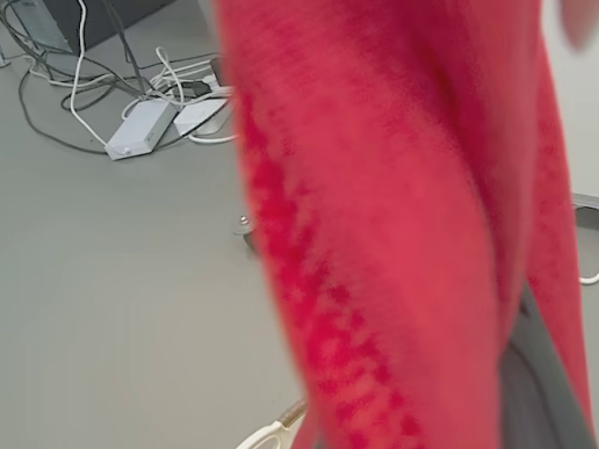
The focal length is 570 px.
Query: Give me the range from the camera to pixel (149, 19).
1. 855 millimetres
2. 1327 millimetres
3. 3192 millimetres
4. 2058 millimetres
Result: 4
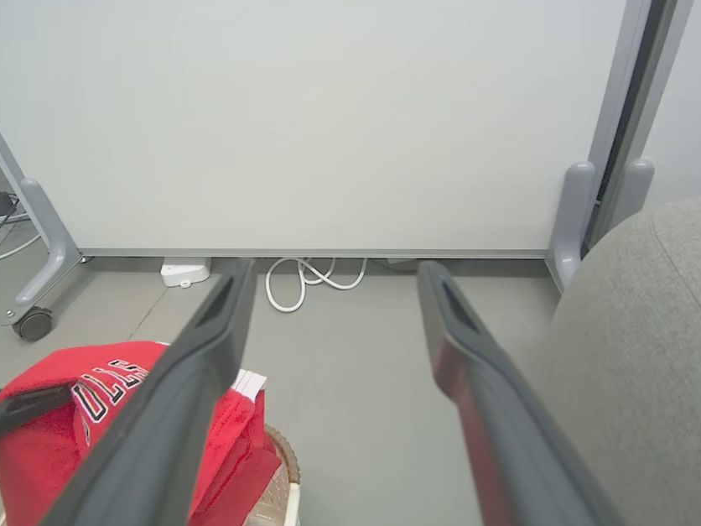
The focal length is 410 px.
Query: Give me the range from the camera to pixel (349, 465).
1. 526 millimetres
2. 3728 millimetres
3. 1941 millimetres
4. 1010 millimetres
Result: 1
